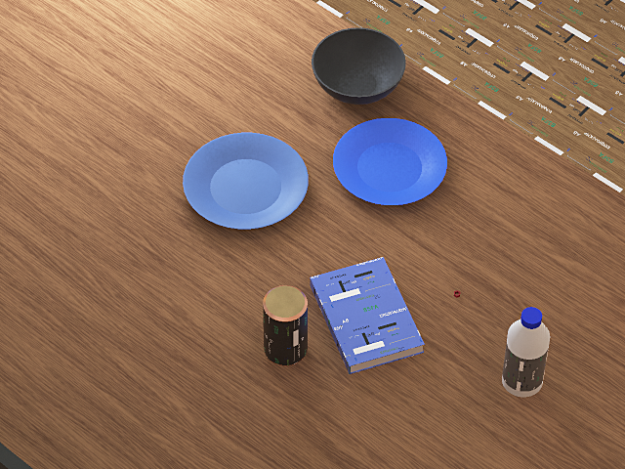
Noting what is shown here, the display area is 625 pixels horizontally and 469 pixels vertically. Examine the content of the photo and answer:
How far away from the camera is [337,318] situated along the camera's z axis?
316.1 centimetres

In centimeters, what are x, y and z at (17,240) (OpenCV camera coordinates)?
(-46.7, 1.0, 327.9)

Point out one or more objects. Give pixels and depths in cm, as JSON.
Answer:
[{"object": "book", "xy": [366, 315], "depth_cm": 316.5}, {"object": "plate", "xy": [245, 181], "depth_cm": 335.1}]

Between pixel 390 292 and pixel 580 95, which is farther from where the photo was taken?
pixel 580 95

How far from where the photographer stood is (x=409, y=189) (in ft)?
10.96

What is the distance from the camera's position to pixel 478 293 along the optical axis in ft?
10.56

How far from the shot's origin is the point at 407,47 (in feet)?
14.83

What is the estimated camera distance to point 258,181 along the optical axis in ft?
10.99

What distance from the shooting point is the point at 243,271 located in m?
3.24

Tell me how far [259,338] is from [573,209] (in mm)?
561

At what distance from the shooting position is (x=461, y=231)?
10.809ft

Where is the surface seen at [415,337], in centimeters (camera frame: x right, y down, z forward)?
(15.6, 15.6, 313.9)

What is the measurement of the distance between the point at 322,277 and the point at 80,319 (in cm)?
37.8

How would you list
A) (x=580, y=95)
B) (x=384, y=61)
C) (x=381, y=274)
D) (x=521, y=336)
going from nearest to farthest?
(x=521, y=336) → (x=381, y=274) → (x=384, y=61) → (x=580, y=95)

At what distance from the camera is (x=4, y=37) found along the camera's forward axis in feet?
11.65

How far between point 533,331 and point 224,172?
2.092 feet

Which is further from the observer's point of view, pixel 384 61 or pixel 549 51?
pixel 549 51

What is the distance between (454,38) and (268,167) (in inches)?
50.04
